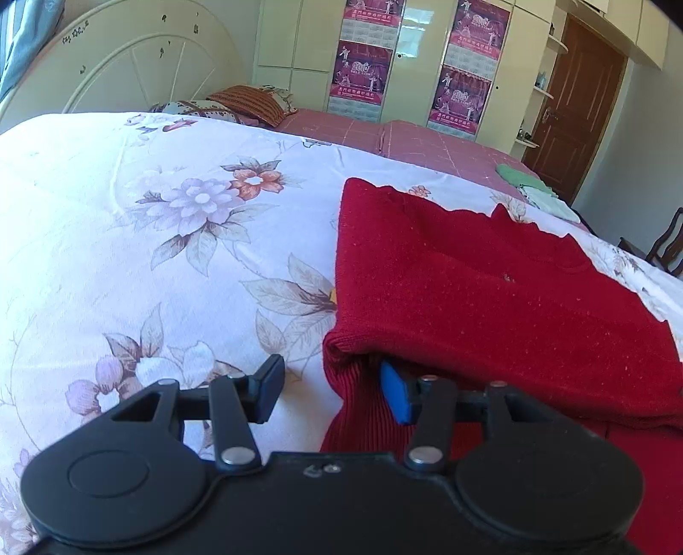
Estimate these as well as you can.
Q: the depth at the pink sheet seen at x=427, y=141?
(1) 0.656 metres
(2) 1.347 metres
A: 2
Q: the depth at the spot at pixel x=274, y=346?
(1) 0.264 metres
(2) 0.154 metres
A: 2
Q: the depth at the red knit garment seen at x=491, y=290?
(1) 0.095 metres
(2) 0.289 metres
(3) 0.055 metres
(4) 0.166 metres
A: 4
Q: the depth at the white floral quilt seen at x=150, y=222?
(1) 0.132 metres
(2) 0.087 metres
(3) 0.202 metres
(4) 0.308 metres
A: 3
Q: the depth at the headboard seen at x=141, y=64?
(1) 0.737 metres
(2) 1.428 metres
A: 1
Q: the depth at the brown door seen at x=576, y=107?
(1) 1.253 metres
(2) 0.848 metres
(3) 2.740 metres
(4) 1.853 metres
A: 4
